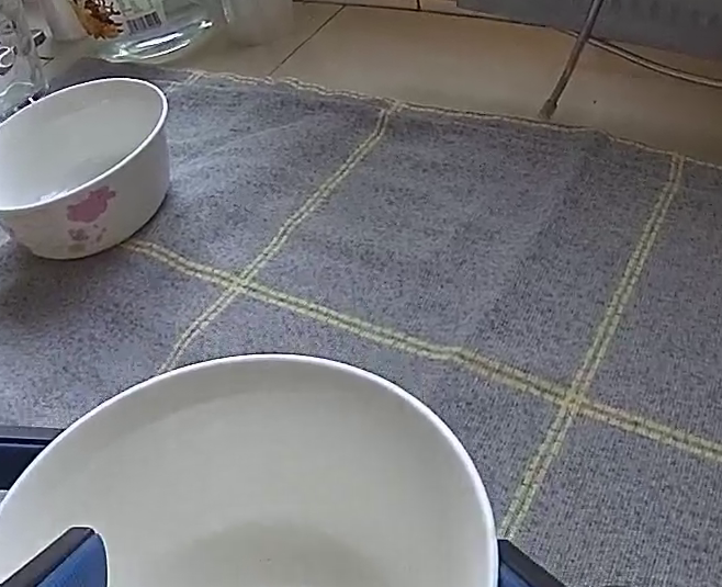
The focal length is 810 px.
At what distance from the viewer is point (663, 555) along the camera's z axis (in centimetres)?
24.1

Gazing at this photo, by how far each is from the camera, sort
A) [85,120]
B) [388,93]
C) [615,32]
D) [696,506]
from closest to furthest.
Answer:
[696,506] → [615,32] → [85,120] → [388,93]

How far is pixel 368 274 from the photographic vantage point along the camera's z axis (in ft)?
1.160

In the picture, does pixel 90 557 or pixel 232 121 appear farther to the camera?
pixel 232 121

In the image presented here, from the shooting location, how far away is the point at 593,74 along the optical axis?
0.442m

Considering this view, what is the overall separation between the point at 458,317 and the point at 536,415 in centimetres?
5.7

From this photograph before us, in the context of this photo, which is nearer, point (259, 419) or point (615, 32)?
point (259, 419)

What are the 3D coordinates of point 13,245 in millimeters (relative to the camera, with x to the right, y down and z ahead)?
(-185, -28, 411)

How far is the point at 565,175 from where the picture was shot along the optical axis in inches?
14.81

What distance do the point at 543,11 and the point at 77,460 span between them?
1.094 ft

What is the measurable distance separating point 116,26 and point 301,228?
0.247 m

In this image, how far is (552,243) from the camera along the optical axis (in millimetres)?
348

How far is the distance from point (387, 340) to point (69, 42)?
1.399 ft

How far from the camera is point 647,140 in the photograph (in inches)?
15.41

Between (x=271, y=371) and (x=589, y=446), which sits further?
(x=589, y=446)

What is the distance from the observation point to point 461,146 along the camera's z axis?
0.406m

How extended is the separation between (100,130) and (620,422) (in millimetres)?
304

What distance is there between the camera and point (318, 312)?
1.121 feet

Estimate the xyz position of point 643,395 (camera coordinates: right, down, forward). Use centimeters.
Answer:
(10.4, 3.6, 28.7)

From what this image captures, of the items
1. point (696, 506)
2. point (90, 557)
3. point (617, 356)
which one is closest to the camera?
point (90, 557)

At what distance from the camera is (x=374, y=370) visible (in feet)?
1.033

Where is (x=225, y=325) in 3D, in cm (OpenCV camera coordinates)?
(-5.7, 1.3, 34.6)

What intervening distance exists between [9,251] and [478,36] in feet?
1.008
